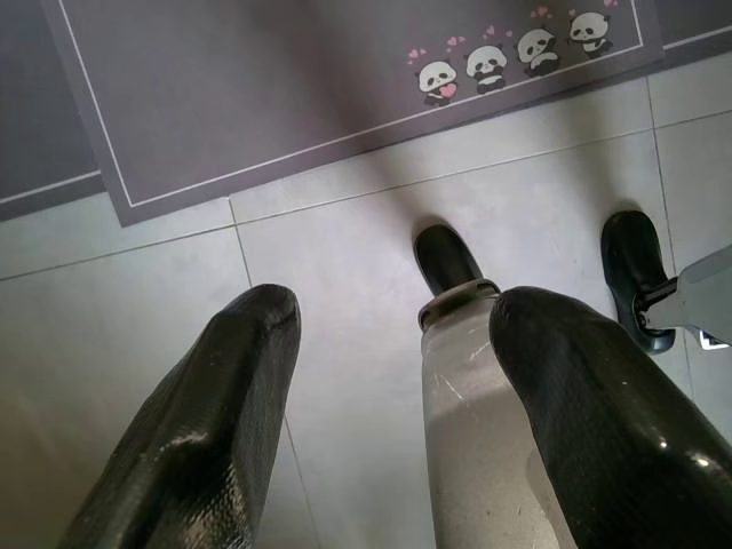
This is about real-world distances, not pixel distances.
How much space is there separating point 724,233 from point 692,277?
240 millimetres

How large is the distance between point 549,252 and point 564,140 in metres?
0.148

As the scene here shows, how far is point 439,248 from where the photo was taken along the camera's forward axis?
60.4 cm

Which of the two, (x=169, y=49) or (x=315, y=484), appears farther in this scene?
(x=315, y=484)

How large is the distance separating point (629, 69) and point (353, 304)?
47.1cm

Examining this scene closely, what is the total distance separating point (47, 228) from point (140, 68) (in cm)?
27.4

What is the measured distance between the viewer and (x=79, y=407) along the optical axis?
2.534 feet

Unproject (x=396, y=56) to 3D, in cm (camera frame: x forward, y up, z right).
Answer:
(59.3, 27.0, 4.0)

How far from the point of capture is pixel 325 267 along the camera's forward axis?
2.138 ft

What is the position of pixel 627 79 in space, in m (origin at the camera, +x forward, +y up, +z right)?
(0.579, 0.235, 0.333)

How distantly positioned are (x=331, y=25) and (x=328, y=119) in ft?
0.383

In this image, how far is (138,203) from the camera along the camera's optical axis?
25.99 inches

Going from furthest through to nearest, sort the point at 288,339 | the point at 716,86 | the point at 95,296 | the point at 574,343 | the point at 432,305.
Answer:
the point at 95,296, the point at 716,86, the point at 432,305, the point at 288,339, the point at 574,343

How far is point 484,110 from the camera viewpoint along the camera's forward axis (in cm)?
59.5

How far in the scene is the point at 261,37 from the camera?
1.988 ft

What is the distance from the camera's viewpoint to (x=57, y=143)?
2.134ft

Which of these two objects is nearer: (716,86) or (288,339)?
(288,339)

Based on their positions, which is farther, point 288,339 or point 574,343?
point 288,339

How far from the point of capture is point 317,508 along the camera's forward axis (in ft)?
2.347

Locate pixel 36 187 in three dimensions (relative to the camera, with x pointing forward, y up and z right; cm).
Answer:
(66.4, 11.3, -47.7)

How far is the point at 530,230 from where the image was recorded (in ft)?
2.023

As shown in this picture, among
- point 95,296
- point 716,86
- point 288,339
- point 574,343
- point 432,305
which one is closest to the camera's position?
point 574,343

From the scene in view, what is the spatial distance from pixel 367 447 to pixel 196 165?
19.04 inches
